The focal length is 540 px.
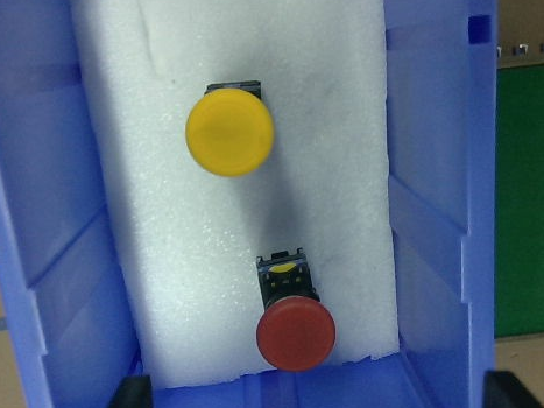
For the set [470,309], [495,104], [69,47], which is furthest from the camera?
[69,47]

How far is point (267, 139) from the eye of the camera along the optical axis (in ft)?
0.77

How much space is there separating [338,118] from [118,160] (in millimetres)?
129

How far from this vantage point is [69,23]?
0.944ft

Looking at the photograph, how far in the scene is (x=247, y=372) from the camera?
0.35 m

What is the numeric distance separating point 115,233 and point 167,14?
129 mm

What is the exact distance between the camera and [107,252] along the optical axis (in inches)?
12.22

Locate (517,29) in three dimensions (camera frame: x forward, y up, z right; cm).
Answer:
(33.4, 10.9, 15.3)

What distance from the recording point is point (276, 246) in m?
0.33

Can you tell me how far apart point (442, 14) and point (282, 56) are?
0.339ft

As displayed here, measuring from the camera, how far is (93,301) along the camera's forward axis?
0.936ft

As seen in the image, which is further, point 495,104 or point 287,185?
point 287,185

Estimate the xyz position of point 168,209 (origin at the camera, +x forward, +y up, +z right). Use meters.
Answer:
(0.318, -0.003, -0.061)

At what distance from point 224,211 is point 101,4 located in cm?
13.3

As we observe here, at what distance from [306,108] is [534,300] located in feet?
0.55

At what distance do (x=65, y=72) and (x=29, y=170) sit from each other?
0.07m

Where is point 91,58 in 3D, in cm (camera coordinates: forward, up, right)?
(29.6, 8.0, -10.0)

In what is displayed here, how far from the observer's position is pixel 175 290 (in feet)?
1.09

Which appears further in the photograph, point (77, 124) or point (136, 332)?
point (136, 332)

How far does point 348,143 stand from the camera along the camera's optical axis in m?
0.32

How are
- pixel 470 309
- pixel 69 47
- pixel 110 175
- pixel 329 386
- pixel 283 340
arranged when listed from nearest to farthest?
1. pixel 470 309
2. pixel 283 340
3. pixel 69 47
4. pixel 110 175
5. pixel 329 386

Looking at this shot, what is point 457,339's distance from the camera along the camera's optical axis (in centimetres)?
24.8

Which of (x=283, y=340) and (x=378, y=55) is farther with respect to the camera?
(x=378, y=55)
